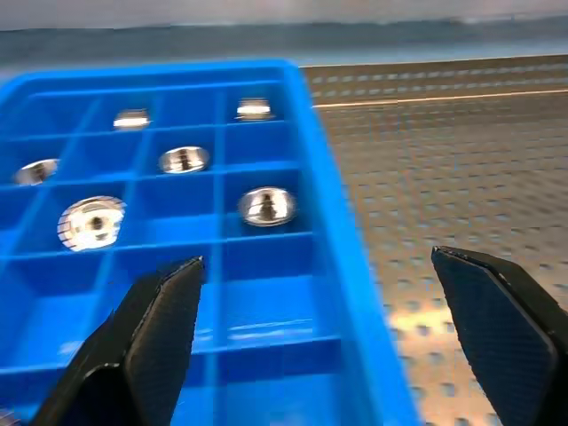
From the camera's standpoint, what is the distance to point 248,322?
0.599ft

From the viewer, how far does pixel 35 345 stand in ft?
0.558

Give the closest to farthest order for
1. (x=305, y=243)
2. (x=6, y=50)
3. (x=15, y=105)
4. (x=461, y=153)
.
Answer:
(x=305, y=243), (x=15, y=105), (x=461, y=153), (x=6, y=50)

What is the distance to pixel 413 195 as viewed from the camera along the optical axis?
269mm

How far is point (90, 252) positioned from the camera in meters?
0.172

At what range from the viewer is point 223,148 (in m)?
0.247

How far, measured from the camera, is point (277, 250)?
0.612 feet

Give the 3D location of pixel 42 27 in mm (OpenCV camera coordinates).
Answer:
(-347, -262, 486)

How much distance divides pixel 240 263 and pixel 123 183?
0.090 m

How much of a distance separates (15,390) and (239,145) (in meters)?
0.186

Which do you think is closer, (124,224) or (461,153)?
(124,224)

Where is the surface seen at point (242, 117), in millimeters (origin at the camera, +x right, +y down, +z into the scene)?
(-35, -75, 273)

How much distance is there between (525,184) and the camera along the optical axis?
0.922ft

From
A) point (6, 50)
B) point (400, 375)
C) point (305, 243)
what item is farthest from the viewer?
point (6, 50)

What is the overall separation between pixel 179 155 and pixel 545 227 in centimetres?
26.5

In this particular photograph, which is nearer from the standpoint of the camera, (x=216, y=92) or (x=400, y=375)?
(x=400, y=375)

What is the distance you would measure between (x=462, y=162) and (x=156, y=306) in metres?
0.295

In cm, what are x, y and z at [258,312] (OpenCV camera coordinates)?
(-1.5, 5.3, 18.7)

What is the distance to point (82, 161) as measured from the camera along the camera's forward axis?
24.2 centimetres

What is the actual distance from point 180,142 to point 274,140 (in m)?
0.068

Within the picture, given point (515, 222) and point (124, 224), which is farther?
point (515, 222)

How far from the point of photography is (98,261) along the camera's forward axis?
0.176 metres

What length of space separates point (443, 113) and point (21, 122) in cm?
37.1
